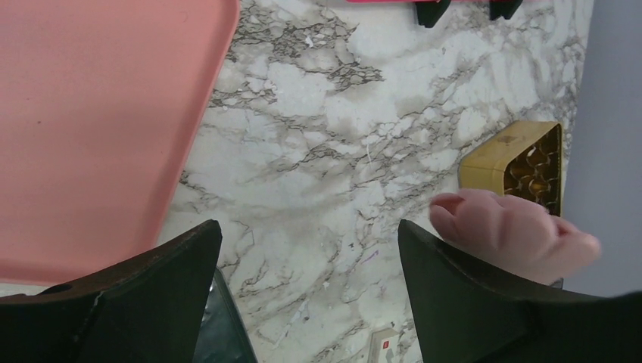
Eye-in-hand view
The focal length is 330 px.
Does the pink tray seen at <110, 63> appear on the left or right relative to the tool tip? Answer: left
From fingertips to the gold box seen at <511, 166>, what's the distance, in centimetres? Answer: 36.7 cm
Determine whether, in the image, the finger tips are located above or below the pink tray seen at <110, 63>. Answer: below
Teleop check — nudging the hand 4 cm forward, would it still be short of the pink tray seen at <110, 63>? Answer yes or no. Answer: yes
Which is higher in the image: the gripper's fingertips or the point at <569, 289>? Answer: the gripper's fingertips
